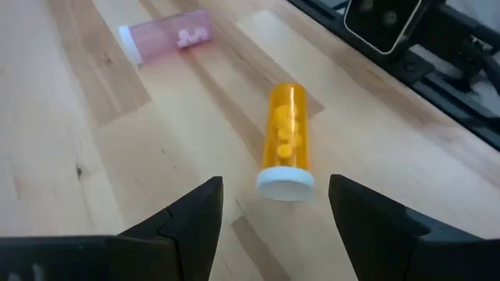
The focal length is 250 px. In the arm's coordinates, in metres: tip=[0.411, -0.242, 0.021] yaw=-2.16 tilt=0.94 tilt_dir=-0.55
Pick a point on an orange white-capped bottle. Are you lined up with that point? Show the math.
Orange white-capped bottle: pixel (285, 179)
Where the gripper would land if lowered straight down: (275, 203)
Offset right in the picture ~ 0.005 m
Offset up in the picture ~ 0.006 m
Picture right, in the arm's axes = (cos(yaw), sin(yaw)) = (cos(-2.16), sin(-2.16)) = (-0.556, -0.831)
Picture up, in the arm's axes = (-sin(yaw), cos(yaw)) = (0.831, -0.556)
Move = offset right * picture right + offset up * picture up = 0.005 * (-0.556, -0.831) + 0.006 * (0.831, -0.556) = (0.002, -0.007) m
Goal = tip + move = (0.411, -0.242) + (0.002, -0.007) = (0.413, -0.249) m
Length of the move = sqrt(0.002**2 + (-0.007)**2) = 0.007 m
Lined up (within 0.02 m)? 0.007 < 0.02, so yes
